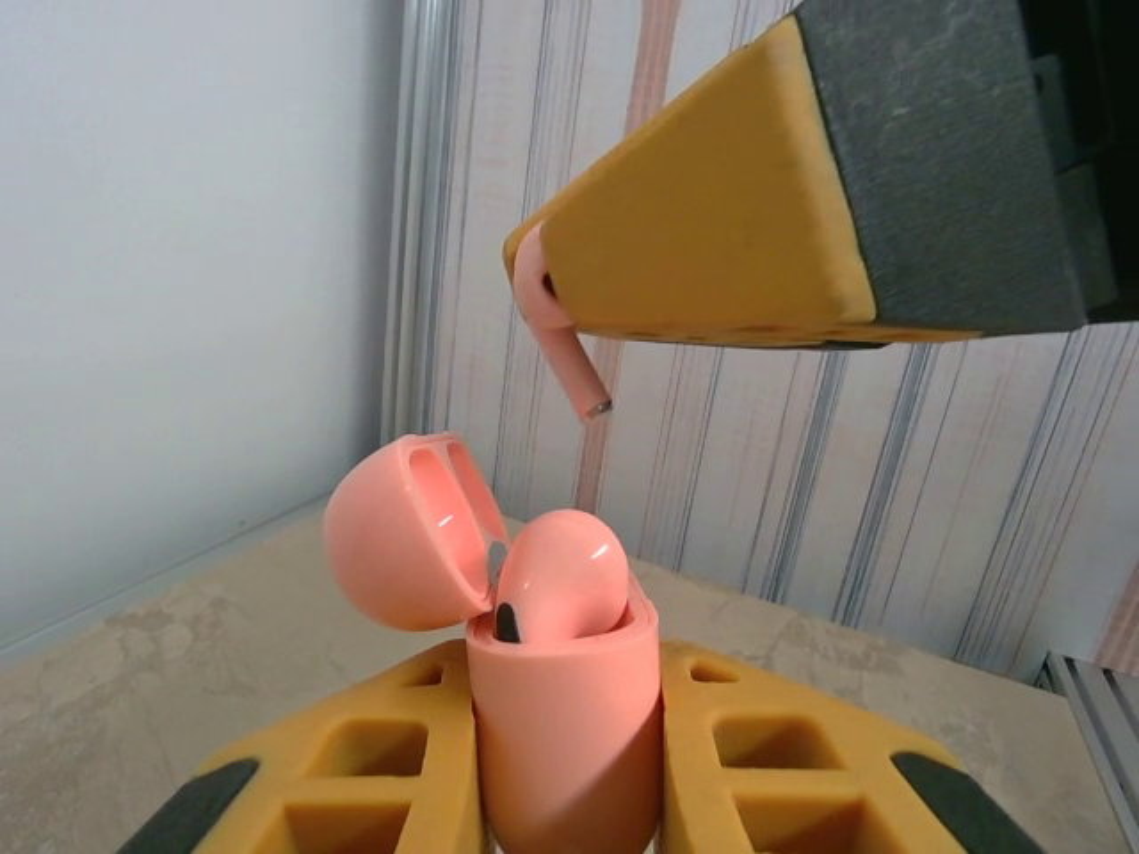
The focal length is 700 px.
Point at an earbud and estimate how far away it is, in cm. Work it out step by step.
Position in the image: (563, 582)
Edge pixels: (500, 576), (627, 576)
Size in pixels = 627 - 500 = 127 px
Physical size ≈ 1.4 cm
Distance from the camera = focal length × physical size / size in pixels = 700 × 1.4 / 127 = 7.7 cm
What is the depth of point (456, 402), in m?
0.840
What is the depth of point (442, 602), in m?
0.072
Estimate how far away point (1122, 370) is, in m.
0.572
